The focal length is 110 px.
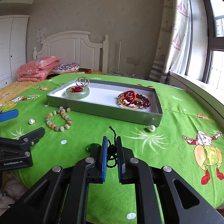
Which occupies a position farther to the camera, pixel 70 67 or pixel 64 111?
pixel 70 67

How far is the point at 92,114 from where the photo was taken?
0.783 feet

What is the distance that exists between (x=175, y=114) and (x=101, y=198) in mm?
269

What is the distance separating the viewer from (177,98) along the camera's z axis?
374mm

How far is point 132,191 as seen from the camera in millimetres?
103

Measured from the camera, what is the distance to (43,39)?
1357mm

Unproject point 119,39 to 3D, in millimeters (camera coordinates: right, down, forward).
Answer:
(101, -995, 1207)

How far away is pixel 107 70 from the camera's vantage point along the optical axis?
1.456 m

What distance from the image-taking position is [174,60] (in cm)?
76.9

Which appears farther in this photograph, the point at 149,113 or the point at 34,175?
the point at 149,113

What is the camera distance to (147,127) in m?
0.214

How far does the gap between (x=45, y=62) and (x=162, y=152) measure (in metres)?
1.646

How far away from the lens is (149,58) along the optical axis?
1.259 meters

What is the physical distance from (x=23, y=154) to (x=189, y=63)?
4.007ft

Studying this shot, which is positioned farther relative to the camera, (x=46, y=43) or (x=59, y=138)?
(x=46, y=43)

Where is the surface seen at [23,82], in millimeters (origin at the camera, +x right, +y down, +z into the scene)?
(-1311, -448, 1130)

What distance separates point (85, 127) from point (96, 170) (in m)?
0.141

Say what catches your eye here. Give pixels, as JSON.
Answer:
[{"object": "translucent jade bangle", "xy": [77, 93]}]
